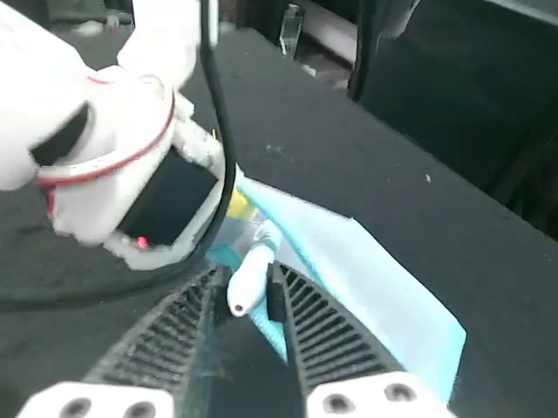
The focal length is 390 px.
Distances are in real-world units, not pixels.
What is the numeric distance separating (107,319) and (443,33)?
58.9 cm

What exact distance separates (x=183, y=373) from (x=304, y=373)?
25 millimetres

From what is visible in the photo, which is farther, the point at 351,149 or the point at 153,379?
the point at 351,149

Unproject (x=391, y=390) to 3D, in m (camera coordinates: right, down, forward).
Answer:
(0.023, 0.036, 0.077)

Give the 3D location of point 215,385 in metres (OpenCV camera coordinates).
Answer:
(-0.035, 0.108, 0.236)

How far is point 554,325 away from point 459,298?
81 millimetres

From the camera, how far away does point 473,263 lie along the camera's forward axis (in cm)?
35.2

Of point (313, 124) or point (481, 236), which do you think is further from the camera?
point (313, 124)

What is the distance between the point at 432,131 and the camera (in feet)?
2.185

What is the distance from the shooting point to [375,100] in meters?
0.714

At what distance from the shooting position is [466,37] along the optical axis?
1.873ft

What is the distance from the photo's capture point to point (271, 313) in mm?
126

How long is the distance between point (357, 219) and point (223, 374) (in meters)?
0.186

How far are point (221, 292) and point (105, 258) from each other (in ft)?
0.663

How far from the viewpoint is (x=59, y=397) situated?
0.071m

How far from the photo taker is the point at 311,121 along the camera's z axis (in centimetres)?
47.5

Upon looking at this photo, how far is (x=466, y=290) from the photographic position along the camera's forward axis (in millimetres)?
328

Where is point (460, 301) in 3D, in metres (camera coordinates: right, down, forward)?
(0.149, 0.078, 0.319)

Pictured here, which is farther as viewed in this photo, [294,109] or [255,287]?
[294,109]

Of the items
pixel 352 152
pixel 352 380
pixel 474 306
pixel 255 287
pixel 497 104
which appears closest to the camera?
pixel 352 380

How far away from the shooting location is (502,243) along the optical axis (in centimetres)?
37.9

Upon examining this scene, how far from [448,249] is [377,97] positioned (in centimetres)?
41.9

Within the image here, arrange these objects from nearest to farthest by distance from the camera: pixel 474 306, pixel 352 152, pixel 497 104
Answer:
pixel 474 306
pixel 352 152
pixel 497 104
